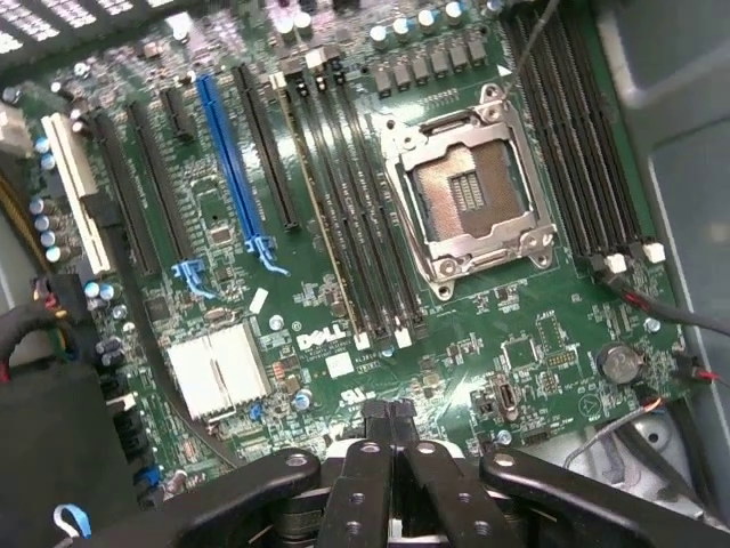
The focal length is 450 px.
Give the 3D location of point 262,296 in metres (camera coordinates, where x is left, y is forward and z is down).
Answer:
(0.056, 0.248, 0.009)

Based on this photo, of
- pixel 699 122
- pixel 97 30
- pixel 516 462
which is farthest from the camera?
pixel 97 30

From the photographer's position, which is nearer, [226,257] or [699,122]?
[699,122]

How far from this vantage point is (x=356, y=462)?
99 mm

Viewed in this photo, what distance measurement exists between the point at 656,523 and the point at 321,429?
193 millimetres

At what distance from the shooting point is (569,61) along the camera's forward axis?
0.774 feet

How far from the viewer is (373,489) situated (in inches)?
3.43

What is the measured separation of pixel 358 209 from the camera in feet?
0.79

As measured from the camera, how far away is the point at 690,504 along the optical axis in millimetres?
257

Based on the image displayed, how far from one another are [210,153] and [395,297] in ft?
0.42

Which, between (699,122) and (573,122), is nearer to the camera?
(699,122)

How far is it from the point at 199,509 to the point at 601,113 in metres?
0.26

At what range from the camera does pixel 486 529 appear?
2.93 inches

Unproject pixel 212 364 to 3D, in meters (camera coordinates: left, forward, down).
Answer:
(0.081, 0.242, 0.046)

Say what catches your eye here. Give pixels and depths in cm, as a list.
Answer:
- processor socket (470, 198): 24.1 cm
- silver heat sink (218, 368): 24.1 cm

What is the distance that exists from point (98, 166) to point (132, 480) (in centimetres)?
17.0

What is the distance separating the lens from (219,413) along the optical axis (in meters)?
0.25

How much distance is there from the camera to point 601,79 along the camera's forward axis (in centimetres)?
23.8
